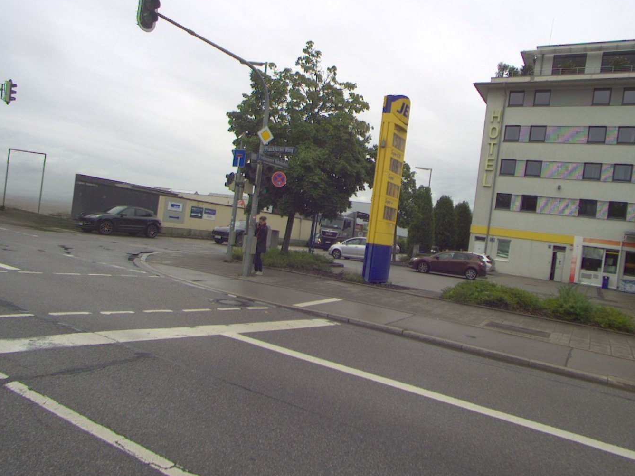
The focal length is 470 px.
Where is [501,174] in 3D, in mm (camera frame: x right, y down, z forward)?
(15107, -5034, 37920)

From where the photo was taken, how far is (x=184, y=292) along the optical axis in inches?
388

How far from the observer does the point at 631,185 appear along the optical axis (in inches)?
1306

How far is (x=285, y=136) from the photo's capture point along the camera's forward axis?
58.4 feet

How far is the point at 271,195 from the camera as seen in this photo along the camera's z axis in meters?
17.4

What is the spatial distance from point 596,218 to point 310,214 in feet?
89.5

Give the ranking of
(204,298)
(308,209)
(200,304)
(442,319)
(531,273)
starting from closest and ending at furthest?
(200,304), (204,298), (442,319), (308,209), (531,273)

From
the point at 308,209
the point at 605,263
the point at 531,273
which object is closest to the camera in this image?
the point at 308,209

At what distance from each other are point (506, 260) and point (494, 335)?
30805 mm

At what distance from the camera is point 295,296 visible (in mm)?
11042

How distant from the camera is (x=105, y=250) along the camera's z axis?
1666 cm

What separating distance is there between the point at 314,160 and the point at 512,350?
31.5ft

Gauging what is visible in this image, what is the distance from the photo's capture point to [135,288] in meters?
9.59

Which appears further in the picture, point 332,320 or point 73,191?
point 73,191

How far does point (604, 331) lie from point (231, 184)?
12.1 m

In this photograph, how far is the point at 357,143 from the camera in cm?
1921

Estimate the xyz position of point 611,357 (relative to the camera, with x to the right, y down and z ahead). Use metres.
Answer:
(5.33, 2.08, 8.30)

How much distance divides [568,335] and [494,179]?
30.5 m

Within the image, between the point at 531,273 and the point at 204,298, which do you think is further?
the point at 531,273

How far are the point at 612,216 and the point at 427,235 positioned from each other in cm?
1640

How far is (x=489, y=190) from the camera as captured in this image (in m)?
38.3

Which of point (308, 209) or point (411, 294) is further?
point (308, 209)

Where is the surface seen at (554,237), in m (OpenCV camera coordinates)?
(18.32, -0.07, 35.60)
